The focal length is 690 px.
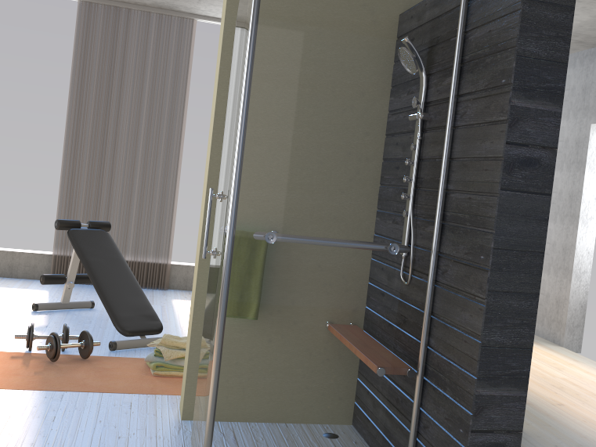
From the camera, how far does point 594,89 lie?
619 centimetres

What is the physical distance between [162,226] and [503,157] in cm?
510

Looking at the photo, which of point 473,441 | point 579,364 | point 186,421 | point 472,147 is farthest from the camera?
point 579,364

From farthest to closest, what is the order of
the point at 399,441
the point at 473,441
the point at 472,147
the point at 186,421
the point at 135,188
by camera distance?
the point at 135,188 > the point at 186,421 > the point at 399,441 > the point at 472,147 > the point at 473,441

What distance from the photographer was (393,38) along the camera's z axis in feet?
8.71

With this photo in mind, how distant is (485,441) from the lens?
2409 mm

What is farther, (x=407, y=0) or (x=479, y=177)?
(x=407, y=0)

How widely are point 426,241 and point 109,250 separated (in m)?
3.23

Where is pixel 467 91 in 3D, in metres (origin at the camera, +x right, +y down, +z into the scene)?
(0.66, -0.51, 2.65)

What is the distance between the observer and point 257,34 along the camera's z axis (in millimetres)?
2546

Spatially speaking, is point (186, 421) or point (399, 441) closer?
point (399, 441)

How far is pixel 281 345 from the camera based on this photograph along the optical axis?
8.73ft

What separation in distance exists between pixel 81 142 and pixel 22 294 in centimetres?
159

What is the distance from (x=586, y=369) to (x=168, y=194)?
415cm

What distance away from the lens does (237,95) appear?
8.90 ft

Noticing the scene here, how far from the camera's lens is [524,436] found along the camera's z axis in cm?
375

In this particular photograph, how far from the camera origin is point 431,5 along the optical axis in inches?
105

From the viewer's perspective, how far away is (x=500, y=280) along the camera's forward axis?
7.78 ft

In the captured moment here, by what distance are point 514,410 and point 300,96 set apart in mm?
1369

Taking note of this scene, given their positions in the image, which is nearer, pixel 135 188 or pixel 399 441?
pixel 399 441

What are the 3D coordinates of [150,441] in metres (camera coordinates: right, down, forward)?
(-0.66, 0.98, 3.16)

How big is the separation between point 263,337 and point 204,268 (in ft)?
2.87

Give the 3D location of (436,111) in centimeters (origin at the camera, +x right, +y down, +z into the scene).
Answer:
(55, -44, 272)
